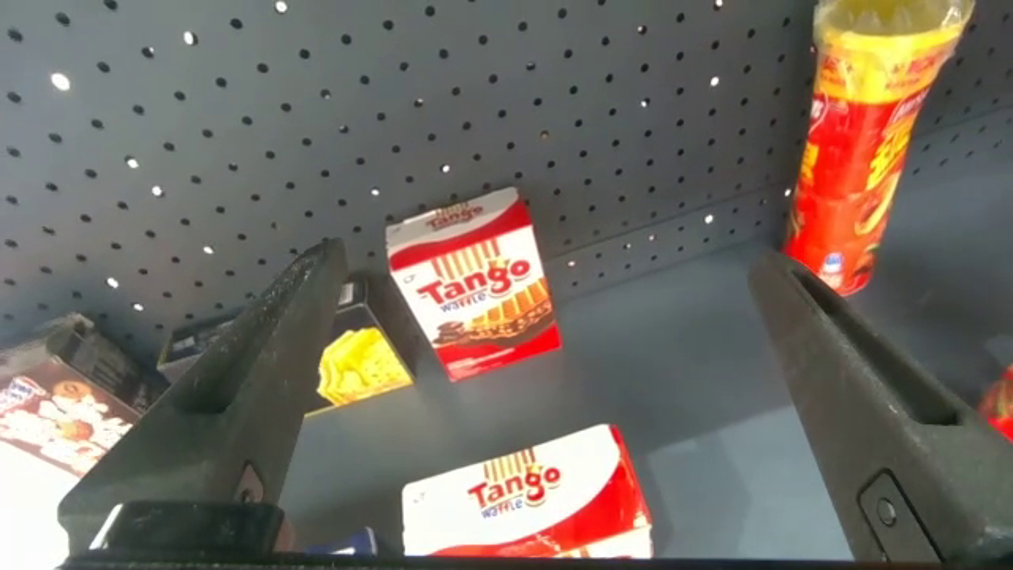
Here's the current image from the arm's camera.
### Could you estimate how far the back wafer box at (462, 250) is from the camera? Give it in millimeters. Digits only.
344

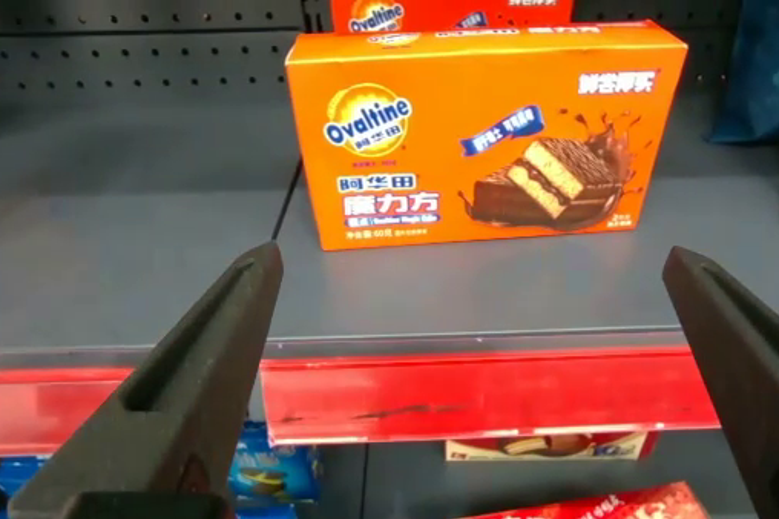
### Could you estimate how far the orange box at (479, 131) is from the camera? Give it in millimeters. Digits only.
239

